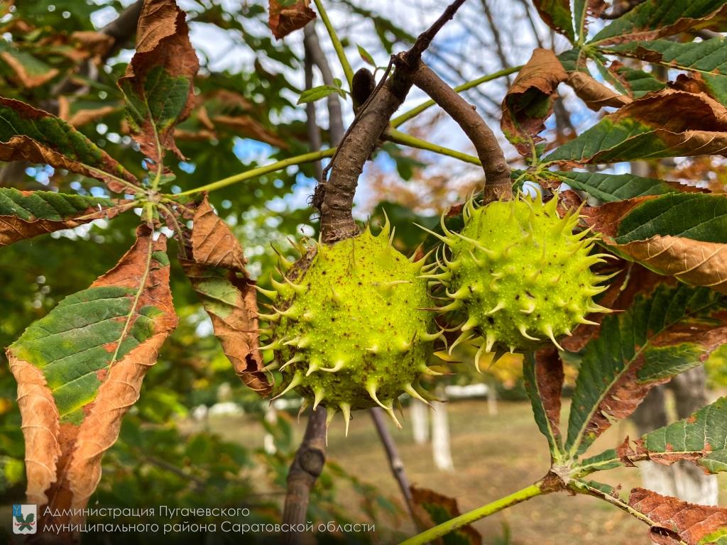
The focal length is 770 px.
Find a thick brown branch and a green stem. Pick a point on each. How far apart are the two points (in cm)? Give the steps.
Thick brown branch: at (473, 132), depth ≈ 24.1 cm
Green stem: at (263, 171), depth ≈ 26.4 cm
Offset across the image ≈ 6.9 cm
Depth offset = 26.4 − 24.1 = 2.3 cm
Total distance = √(offset across the image² + depth offset²) = √(6.9² + 2.3²) = 7.3 cm
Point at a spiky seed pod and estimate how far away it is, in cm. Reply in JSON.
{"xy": [353, 326], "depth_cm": 22.5}
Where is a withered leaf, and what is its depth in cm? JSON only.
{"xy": [90, 372], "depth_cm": 21.4}
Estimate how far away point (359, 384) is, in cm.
22.7
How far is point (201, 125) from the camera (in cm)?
39.3
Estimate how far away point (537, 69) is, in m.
0.257
